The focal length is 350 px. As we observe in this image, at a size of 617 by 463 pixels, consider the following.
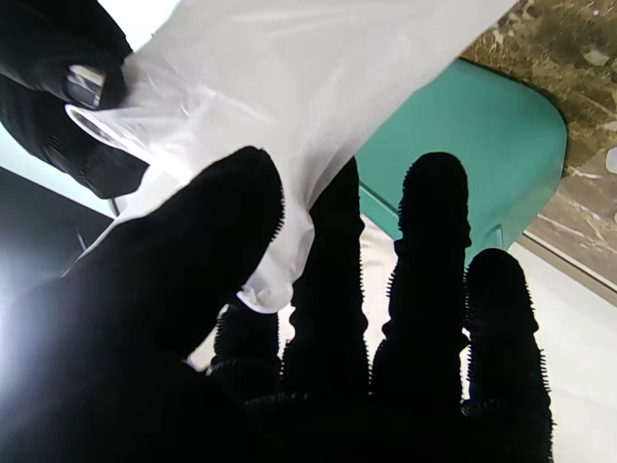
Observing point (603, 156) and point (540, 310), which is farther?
point (540, 310)

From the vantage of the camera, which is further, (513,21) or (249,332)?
(513,21)

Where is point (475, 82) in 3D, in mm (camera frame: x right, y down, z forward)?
(136, -121, 286)

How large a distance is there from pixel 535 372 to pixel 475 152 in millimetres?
192

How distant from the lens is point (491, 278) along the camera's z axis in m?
0.119

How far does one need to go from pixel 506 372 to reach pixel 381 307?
1.794ft

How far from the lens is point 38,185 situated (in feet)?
9.724

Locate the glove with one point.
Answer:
[292,116]

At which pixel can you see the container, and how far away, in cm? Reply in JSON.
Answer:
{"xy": [466, 147], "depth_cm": 26.6}

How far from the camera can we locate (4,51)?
121 mm

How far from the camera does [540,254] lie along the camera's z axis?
54.0cm

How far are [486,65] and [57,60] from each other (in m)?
0.299

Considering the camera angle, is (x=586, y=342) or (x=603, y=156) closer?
(x=603, y=156)

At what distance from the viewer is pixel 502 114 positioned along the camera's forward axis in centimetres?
26.5

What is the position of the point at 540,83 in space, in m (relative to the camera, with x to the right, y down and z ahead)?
(0.175, -0.111, 0.264)

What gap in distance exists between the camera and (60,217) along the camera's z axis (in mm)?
3019

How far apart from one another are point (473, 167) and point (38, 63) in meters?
0.254

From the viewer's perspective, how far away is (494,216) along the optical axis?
26.6cm

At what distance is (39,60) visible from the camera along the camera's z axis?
0.119 meters
